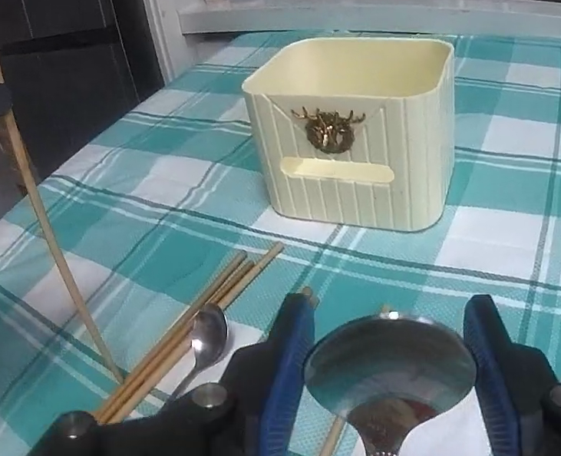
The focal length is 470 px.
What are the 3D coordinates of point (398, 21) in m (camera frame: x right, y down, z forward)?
(0.190, -0.348, 0.725)

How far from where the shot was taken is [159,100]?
719mm

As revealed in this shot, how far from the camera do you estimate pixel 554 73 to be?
54.9 cm

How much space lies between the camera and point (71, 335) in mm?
372

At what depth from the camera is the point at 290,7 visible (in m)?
0.815

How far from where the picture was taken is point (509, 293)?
31.0 centimetres

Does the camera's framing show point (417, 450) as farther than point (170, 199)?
No

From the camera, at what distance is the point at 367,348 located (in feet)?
0.356

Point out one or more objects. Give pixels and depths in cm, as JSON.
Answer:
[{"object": "smaller spoon", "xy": [207, 341], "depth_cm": 32.5}, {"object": "large steel spoon", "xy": [391, 368], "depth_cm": 10.9}]

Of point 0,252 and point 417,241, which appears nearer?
point 417,241

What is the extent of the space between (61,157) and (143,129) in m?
1.086

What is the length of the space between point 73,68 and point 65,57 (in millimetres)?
41

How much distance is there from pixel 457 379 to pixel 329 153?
271 mm

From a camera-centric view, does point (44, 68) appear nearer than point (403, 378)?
No

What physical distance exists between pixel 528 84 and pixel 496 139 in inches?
5.95

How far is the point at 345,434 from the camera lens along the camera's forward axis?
0.265 m

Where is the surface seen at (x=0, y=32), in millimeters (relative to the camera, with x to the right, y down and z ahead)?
(-1008, -614, 1321)

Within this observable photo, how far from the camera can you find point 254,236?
1.379 ft
